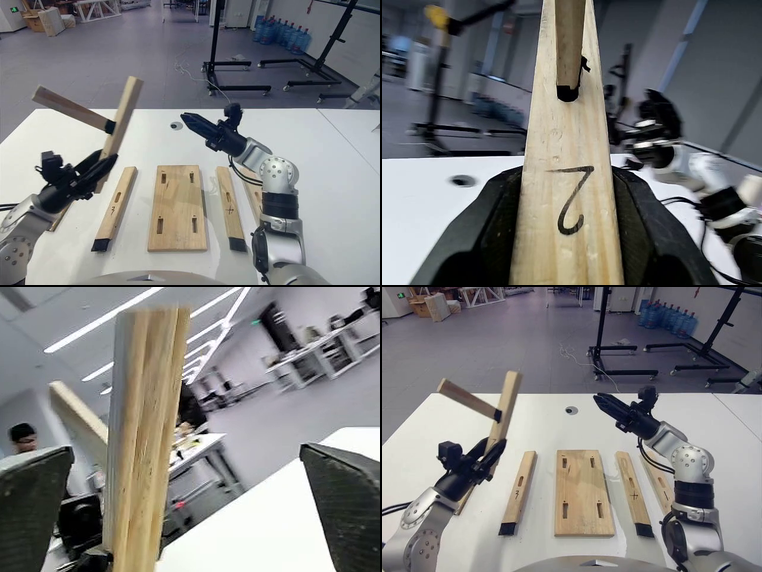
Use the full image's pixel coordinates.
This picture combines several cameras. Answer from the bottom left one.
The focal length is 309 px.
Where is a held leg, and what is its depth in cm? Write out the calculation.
Position in the image: (142, 485)
Edge pixels: (104, 465), (167, 472)
Size in pixels = √((167 − 104)² + (472 − 465)²) = 63 px
Physical size ≈ 4.1 cm
Depth = focal length × physical size / size in pixels = 309 × 4.1 / 63 = 20.1 cm
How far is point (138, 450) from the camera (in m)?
0.186
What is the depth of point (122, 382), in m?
0.168
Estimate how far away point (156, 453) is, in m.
0.195
